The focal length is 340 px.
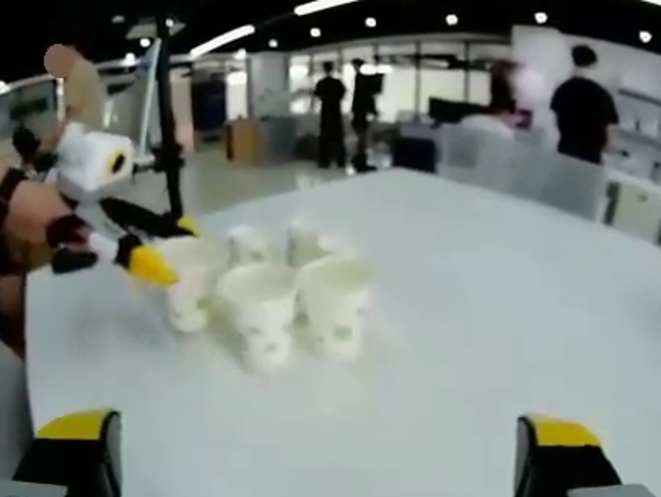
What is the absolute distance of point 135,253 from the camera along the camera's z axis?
29.3 cm

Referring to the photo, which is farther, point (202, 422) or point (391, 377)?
point (391, 377)

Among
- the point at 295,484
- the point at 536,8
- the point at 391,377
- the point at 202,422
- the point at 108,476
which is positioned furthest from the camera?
the point at 536,8

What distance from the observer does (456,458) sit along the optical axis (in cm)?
22.4

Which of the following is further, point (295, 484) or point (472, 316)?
point (472, 316)

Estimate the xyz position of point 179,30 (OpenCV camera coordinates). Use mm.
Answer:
(-2423, -3660, 4480)

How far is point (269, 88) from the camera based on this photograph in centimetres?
533.6

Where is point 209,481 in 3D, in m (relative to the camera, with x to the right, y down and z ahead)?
(-0.088, 0.172, 0.201)

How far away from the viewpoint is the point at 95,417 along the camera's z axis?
79 millimetres

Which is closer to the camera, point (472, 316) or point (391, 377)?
point (391, 377)

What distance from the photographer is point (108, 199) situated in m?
0.324

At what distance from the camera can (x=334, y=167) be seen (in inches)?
198.93

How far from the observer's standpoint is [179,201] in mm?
843

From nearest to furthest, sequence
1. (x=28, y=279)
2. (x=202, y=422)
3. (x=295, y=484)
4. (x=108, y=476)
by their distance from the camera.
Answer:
(x=108, y=476) → (x=295, y=484) → (x=202, y=422) → (x=28, y=279)

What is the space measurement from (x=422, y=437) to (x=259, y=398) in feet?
0.484

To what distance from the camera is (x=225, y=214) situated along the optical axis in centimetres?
76.5

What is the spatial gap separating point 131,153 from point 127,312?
21.1cm

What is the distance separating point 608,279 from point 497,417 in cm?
45.5

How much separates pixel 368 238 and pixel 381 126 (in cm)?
491.8

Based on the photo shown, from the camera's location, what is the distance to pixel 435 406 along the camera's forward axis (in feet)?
0.914

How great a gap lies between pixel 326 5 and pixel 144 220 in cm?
486.3

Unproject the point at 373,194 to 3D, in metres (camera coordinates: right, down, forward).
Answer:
(0.118, -0.147, 0.932)

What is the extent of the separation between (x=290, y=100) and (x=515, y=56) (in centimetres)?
367.7
